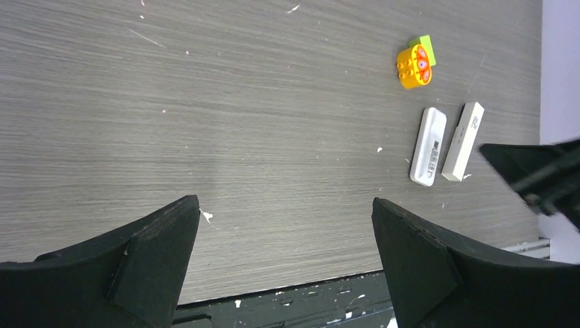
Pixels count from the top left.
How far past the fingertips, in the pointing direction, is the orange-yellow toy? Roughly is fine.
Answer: Around 34 cm
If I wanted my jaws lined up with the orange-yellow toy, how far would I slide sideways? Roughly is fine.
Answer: Right by 20 cm
